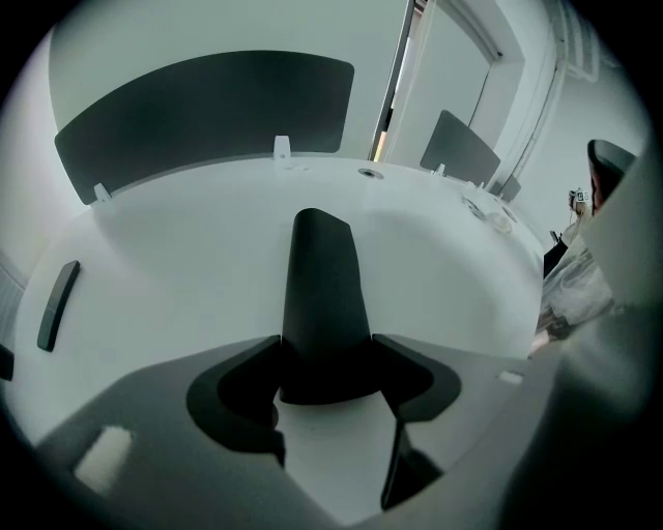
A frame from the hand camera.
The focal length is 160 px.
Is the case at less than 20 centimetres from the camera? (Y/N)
Y
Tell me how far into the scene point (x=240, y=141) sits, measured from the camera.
~27.7 centimetres
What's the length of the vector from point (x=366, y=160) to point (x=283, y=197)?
~34.5 centimetres
